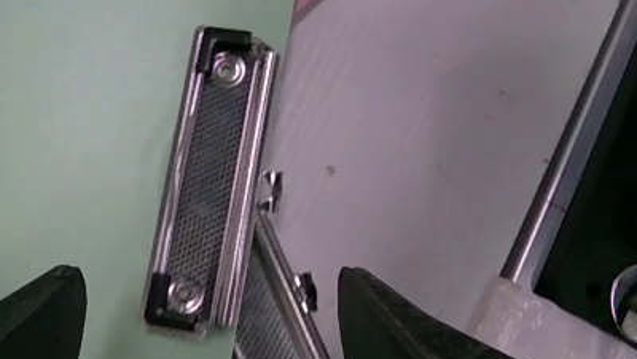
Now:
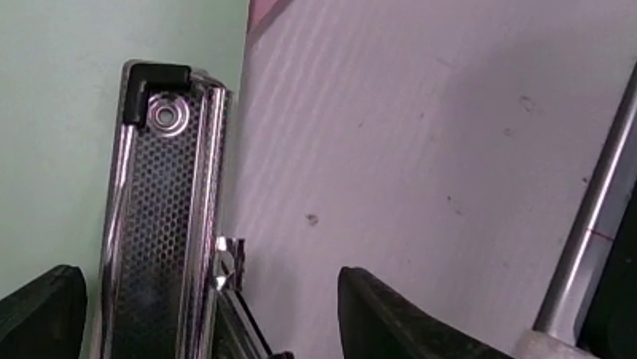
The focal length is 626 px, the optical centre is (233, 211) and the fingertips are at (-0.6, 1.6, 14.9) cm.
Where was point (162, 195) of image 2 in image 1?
[219, 131]
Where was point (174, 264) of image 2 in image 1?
[225, 186]
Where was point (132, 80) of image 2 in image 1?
[205, 38]
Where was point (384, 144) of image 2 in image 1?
[391, 117]
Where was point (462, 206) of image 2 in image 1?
[449, 172]
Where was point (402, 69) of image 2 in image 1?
[408, 59]
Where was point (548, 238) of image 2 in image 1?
[515, 204]
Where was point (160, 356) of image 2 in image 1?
[208, 258]
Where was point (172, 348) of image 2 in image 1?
[218, 253]
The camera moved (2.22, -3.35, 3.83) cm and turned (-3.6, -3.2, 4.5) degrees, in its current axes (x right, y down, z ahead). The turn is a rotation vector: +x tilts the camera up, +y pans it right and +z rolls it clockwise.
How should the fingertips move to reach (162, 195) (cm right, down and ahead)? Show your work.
Match in image 1: (219, 131)
Lens distortion: small
Without the rotation = (219, 131) rotated by (3.6, 3.2, -4.5) degrees = (246, 91)
Disparity in y = 91 − 195 = -104 px
Pixels from centre = 91 − 211 = -120 px
Depth = (focal length × move down − pixels from centre × move ahead) / disparity = (626 × (-3.35) − (-120) × 3.83) / (-104) = (-2097.1 − (-459.6)) / (-104) = -1637.5 / (-104) = 15.7 cm
Right of the camera = (x − centre x) × depth / focal length = (162 − 233) × 15.7 / 626 = -1.8 cm
Down from the camera = (y − centre y) × depth / focal length = (195 − 211) × 15.7 / 626 = -0.4 cm
Offset = (right, down, depth) − fingertips = (-1.8, -0.4, 15.7) − (-0.6, 1.6, 14.9) = (-1.2, -2.0, 0.8) cm
Would closing now pinch that exact spot? no
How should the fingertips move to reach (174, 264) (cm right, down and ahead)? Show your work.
Match in image 1: (225, 186)
Lens distortion: small
Without the rotation = (225, 186) rotated by (3.6, 3.2, -4.5) degrees = (256, 146)
Disparity in y = 146 − 264 = -118 px
Pixels from centre = 146 − 211 = -65 px
Depth = (focal length × move down − pixels from centre × move ahead) / disparity = (626 × (-3.35) − (-65) × 3.83) / (-118) = (-2097.1 − (-248.95)) / (-118) = -1848.15 / (-118) = 15.7 cm
Right of the camera = (x − centre x) × depth / focal length = (174 − 233) × 15.7 / 626 = -1.5 cm
Down from the camera = (y − centre y) × depth / focal length = (264 − 211) × 15.7 / 626 = 1.3 cm
Offset = (right, down, depth) − fingertips = (-1.5, 1.3, 15.7) − (-0.6, 1.6, 14.9) = (-0.9, -0.3, 0.8) cm
Would closing now pinch that exact spot? maybe
